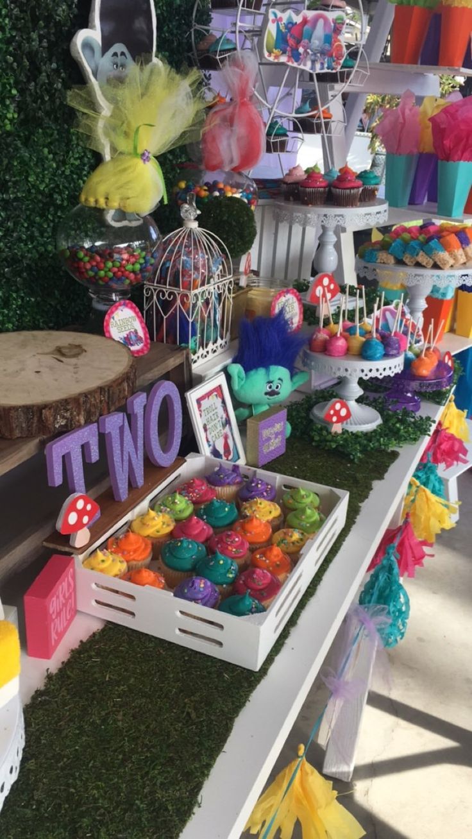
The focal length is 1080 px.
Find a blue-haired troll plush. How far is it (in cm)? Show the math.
Location: (265, 365)
Endpoints: (253, 415), (280, 311)
Apparent size = √((280 − 253)² + (415 − 311)²) = 107 px
True size ≈ 21.8 cm
Distance from the camera = focal length × true size ÷ apparent size = 1080 × 21.8 ÷ 107 = 220.0 cm
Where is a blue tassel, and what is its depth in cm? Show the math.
Location: (388, 596)
Endpoints: (386, 548), (394, 646)
Apparent size = √((394 − 386)² + (646 − 548)²) = 98 px
True size ≈ 19.9 cm
Distance from the camera = focal length × true size ÷ apparent size = 1080 × 19.9 ÷ 98 = 219.3 cm
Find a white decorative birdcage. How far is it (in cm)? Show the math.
Location: (191, 290)
Endpoints: (191, 193), (194, 365)
Apparent size = √((194 − 191)² + (365 − 193)²) = 172 px
True size ≈ 33.7 cm
Distance from the camera = focal length × true size ÷ apparent size = 1080 × 33.7 ÷ 172 = 211.6 cm
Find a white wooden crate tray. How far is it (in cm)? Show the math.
Location: (204, 618)
Endpoints: (88, 613), (342, 528)
Apparent size = √((342 − 88)² + (613 − 528)²) = 268 px
True size ≈ 41.2 cm
Distance from the camera = focal length × true size ÷ apparent size = 1080 × 41.2 ÷ 268 = 166.0 cm
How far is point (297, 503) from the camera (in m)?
1.91
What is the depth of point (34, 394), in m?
1.68
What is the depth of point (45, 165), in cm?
195.7
